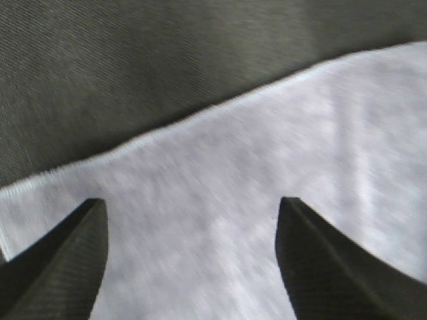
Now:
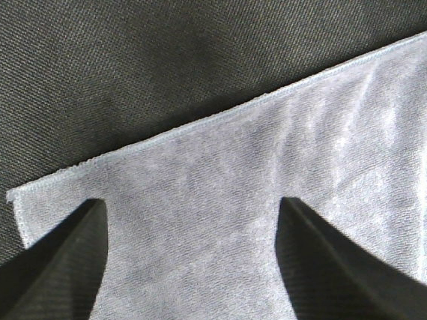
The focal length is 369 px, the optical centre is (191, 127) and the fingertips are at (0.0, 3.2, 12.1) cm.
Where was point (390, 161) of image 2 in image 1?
[335, 167]
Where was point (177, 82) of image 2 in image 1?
[148, 95]
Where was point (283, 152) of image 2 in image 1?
[240, 158]
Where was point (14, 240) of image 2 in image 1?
out of view
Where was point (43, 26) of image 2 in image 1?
[26, 44]
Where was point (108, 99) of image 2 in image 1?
[86, 110]
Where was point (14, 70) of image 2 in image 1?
out of view
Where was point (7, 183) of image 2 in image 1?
out of view
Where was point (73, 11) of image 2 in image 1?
[54, 31]
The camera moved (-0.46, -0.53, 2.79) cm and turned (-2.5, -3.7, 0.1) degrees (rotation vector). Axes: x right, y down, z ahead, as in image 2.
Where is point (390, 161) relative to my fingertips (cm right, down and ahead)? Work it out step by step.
Same point in image 1: (335, 167)
Lens distortion: small
With the camera's turn undone = (335, 167) rotated by (2.5, 3.7, -0.1) degrees = (363, 151)
Disparity in x = 363 − 390 = -27 px
Pixels from centre = 363 − 191 = 172 px
Depth = (focal length × move right − pixels from centre × move ahead) ÷ disparity = (369 × (-0.46) − 172 × 2.79) ÷ (-27) = (-169.74 − 479.88) ÷ (-27) = -649.62 ÷ (-27) = 24.1 cm
Right of the camera ≈ 12.8 cm
Down from the camera ≈ 2.2 cm
Offset = (right, down, depth) − fingertips = (12.8, 2.2, 24.1) − (0.0, 3.2, 12.1) = (12.8, -1.0, 12.0) cm
Would closing now pinch that exact spot? no
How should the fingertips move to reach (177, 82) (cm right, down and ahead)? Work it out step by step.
Same point in image 1: (148, 95)
Lens distortion: small
With the camera's turn undone = (148, 95) rotated by (2.5, 3.7, -0.1) degrees = (172, 79)
Disparity in x = 172 − 177 = -5 px, too small to triangulate
Depth ≈ 21.9 cm
Right of the camera = (x − centre x) × depth ÷ focal length = (177 − 191) × 21.9 ÷ 369 = -0.8 cm
Down from the camera = (y − centre y) × depth ÷ focal length = (82 − 127) × 21.9 ÷ 369 = -2.7 cm
Offset = (right, down, depth) − fingertips = (-0.8, -2.7, 21.9) − (0.0, 3.2, 12.1) = (-0.8, -5.9, 9.8) cm
Would closing now pinch that exact spot? no
